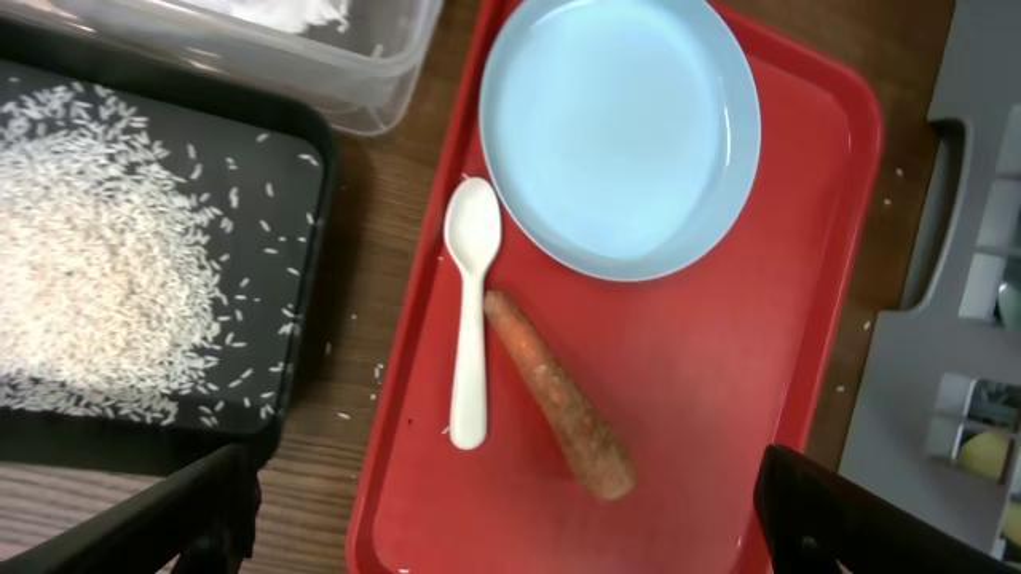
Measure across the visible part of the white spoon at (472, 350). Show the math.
Real size ≈ 15.8 cm
Opposite edges: (472, 179), (472, 448)
Size in pixels = 448 - 179 = 269 px
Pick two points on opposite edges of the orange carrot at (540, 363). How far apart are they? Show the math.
Real size ≈ 14.0 cm
Opposite edges: (497, 291), (619, 495)
Size in pixels = √((619 - 497)² + (495 - 291)²) = 238 px
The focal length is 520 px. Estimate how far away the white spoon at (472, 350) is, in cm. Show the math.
Depth = focal length × real size / size in pixels = 520 × 15.8 / 269 = 30.5 cm
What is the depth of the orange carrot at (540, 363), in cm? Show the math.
Depth = focal length × real size / size in pixels = 520 × 14.0 / 238 = 30.6 cm
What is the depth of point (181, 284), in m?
0.27
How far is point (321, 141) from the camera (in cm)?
27.0
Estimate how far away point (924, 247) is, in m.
0.40
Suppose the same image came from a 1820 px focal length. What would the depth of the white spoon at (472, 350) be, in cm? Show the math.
Depth = focal length × real size / size in pixels = 1820 × 15.8 / 269 = 106.9 cm
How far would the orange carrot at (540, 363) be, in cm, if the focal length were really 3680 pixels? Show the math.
Depth = focal length × real size / size in pixels = 3680 × 14.0 / 238 = 216.5 cm
